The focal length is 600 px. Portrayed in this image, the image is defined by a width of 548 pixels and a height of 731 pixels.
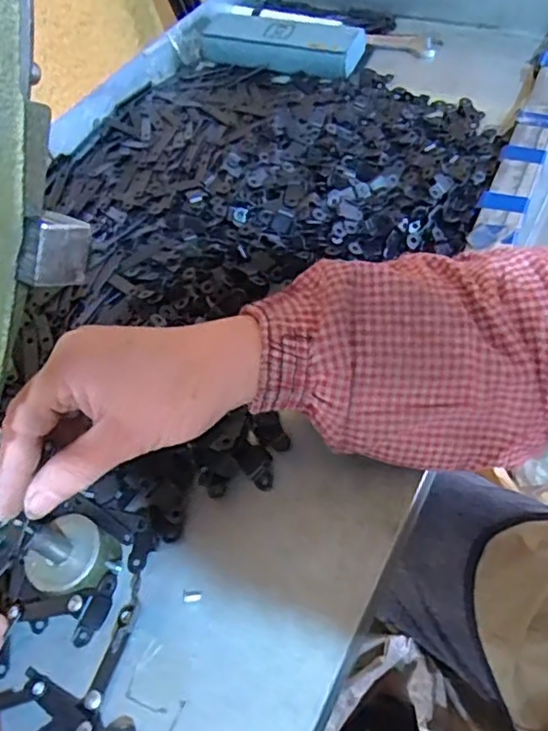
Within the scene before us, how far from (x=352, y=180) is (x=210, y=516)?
260 millimetres

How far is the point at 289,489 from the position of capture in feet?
1.12

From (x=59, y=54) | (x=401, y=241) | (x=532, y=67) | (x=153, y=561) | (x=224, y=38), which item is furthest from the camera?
(x=59, y=54)

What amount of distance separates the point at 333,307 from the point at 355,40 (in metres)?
0.39

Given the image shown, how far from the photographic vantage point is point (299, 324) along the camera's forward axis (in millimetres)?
287

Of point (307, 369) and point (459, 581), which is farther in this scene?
point (459, 581)

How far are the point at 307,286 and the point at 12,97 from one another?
171 millimetres

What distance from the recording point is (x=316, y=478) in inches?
13.49

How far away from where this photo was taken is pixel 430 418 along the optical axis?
0.30m

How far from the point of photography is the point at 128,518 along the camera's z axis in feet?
1.14

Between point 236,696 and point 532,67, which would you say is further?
point 532,67

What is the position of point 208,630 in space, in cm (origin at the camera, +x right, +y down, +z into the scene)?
(-3.2, 13.1, 30.7)

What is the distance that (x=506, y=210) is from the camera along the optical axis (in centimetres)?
40.3

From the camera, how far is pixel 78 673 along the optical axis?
31.2 centimetres

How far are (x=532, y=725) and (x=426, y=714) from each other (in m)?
0.09

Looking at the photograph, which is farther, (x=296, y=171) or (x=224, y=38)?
(x=224, y=38)

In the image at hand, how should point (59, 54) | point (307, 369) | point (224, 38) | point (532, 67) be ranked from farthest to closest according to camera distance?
1. point (59, 54)
2. point (224, 38)
3. point (532, 67)
4. point (307, 369)

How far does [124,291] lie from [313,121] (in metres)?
0.22

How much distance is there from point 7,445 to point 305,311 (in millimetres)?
149

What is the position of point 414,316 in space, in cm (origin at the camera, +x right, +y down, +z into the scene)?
(7.0, -2.4, 29.1)

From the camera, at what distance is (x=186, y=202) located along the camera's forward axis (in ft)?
1.52

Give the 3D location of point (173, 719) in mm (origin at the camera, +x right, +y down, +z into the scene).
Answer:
(-46, 163, 290)

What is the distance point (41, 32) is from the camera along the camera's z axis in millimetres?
1307
